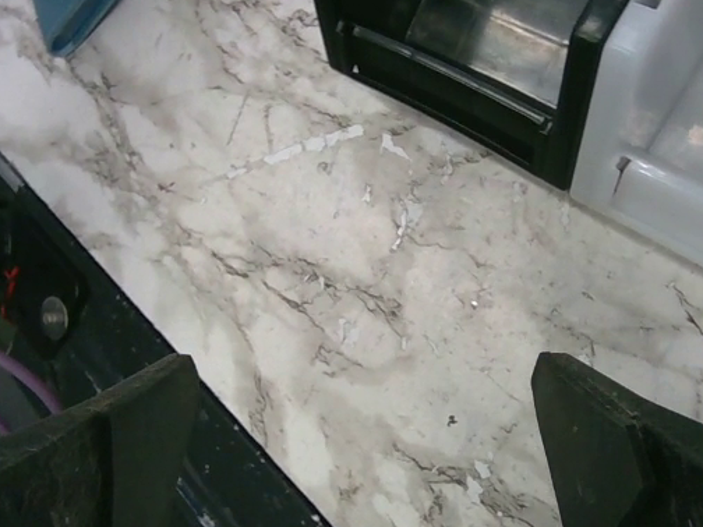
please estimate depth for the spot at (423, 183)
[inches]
Approximately 10.9 inches.
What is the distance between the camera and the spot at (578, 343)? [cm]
About 24.0 centimetres from the camera.
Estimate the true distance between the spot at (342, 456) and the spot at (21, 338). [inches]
About 11.2 inches, straight-line.
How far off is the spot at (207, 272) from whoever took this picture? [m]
I'd estimate 0.354 metres.
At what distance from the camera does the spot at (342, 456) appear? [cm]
About 30.4 centimetres from the camera.
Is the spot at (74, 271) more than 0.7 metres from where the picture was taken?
No
